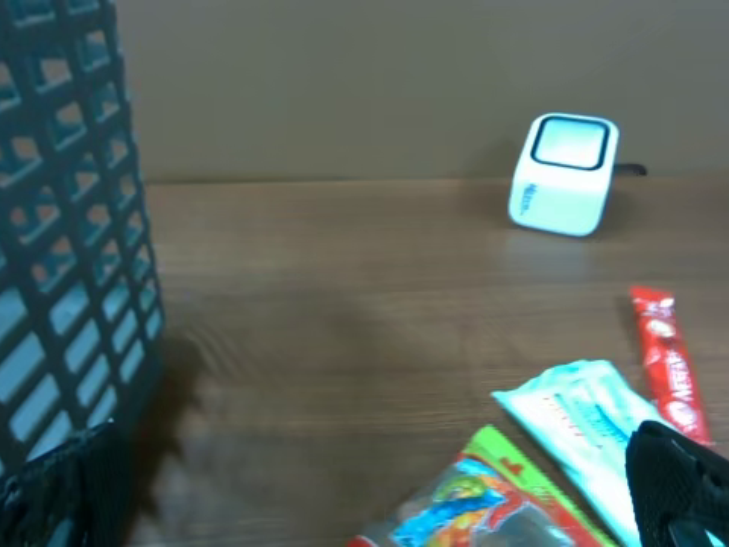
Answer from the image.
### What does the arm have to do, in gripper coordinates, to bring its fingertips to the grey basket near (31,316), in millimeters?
137mm to the left, 26mm down, 92mm forward

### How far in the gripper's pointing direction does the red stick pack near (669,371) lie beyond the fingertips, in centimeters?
20cm

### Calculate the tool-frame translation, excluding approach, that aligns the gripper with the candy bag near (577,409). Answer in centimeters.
11cm to the right, 12cm down

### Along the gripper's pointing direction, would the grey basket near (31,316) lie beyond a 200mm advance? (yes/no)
No

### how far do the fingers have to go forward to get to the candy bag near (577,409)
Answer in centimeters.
15cm

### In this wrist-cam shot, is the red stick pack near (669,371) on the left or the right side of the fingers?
Right

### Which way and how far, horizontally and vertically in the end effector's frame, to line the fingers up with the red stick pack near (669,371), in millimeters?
191mm to the right, 132mm down

